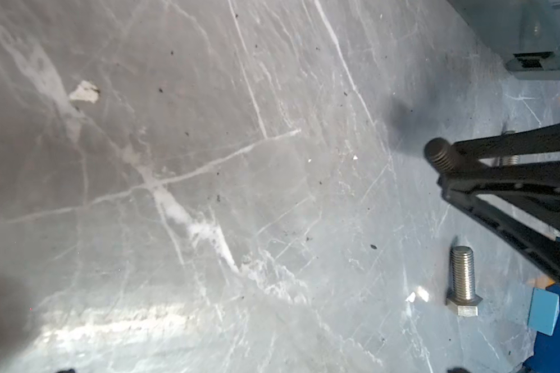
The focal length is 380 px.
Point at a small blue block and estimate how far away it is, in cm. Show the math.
Position in the image: (543, 299)
Opposite edges: (541, 332), (547, 291)
Span in the image = √((547 - 541)² + (332 - 291)²) = 41 px
True span ≈ 5.4 cm
Depth = focal length · true span / span in the image = 380 · 5.4 / 41 = 50.0 cm
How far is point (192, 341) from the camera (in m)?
0.145
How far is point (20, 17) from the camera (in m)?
0.095
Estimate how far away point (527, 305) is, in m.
0.519
